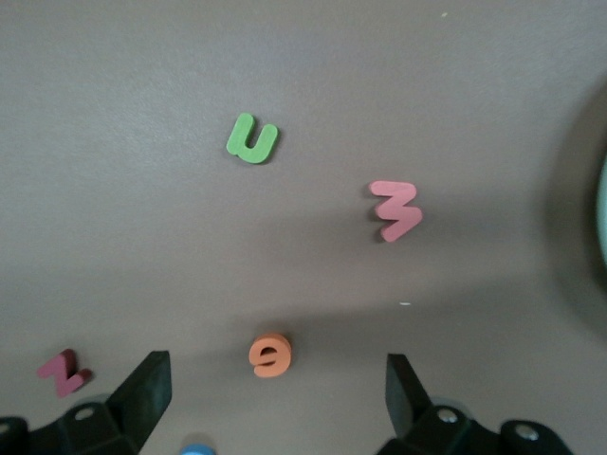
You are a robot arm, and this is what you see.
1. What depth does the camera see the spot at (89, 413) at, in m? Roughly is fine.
About 0.11 m
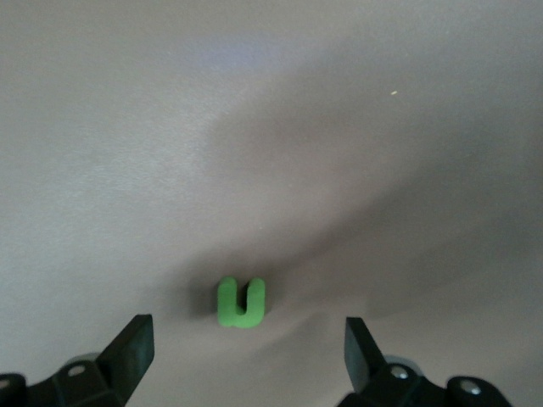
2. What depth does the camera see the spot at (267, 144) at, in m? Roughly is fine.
About 0.15 m
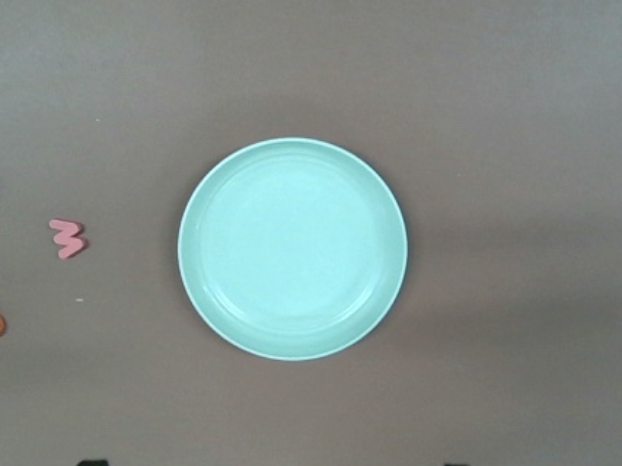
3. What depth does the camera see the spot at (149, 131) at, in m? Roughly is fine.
About 0.49 m
